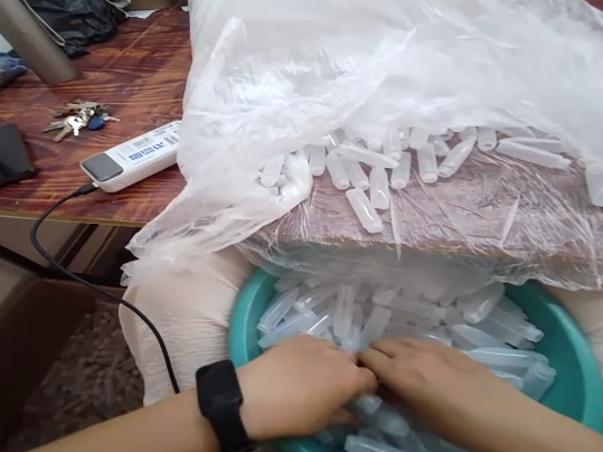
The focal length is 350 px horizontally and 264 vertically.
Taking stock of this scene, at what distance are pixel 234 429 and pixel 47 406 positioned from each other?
966 mm

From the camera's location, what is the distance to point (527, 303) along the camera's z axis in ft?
1.208

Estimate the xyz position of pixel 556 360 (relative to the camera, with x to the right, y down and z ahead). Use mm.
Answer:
(220, 153, 341)

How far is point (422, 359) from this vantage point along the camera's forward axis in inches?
12.13

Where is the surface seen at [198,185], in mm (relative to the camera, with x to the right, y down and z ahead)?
(-83, -44, 275)

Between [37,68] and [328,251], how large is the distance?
649 millimetres

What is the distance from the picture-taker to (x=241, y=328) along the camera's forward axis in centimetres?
32.9

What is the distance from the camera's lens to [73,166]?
425mm

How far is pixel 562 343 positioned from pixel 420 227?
0.572ft

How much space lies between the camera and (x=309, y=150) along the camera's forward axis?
40.7cm

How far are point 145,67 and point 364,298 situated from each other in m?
0.633

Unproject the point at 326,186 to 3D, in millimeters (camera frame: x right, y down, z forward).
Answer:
(26, -57, 378)

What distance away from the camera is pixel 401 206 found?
355 millimetres

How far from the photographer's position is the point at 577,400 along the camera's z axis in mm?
302

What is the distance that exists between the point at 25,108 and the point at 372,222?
612mm

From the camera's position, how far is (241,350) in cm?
31.4

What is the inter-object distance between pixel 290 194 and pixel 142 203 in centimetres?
17.0

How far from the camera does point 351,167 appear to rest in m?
0.383
